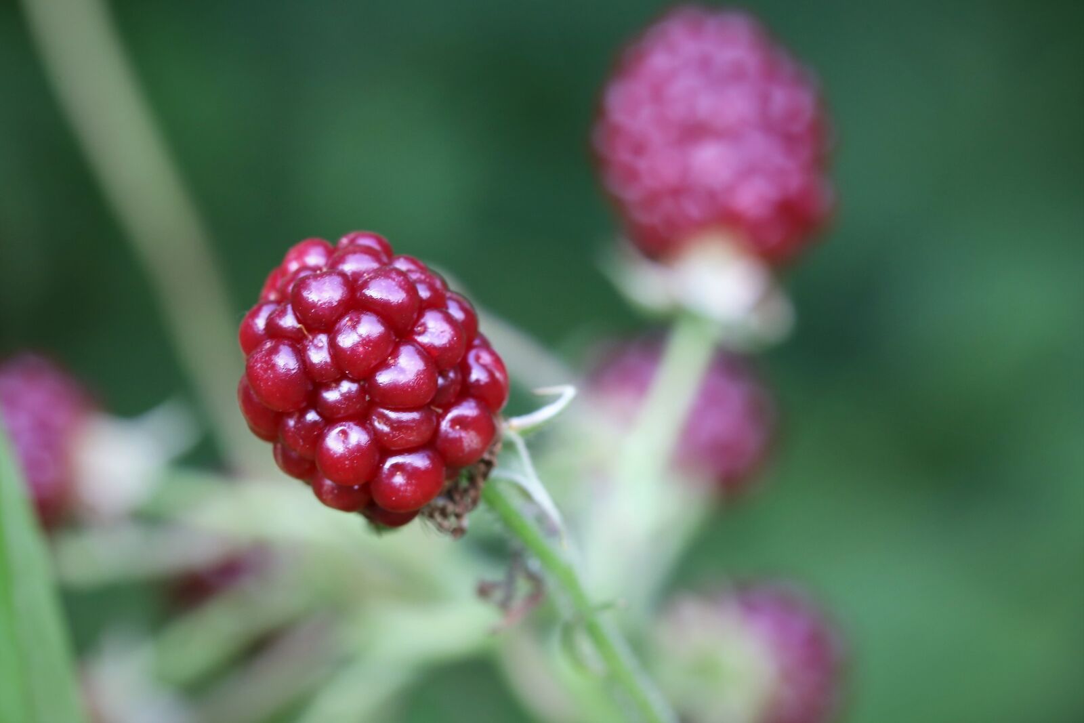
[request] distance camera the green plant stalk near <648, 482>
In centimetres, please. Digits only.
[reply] 12.5
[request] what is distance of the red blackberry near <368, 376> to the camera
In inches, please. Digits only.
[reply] 3.6
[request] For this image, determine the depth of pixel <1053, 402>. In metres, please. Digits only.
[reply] 0.163
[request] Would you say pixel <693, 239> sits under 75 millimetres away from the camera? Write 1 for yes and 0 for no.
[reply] 0
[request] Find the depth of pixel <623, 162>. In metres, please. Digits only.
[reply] 0.133
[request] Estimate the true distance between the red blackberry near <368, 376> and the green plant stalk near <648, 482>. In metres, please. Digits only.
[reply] 0.039
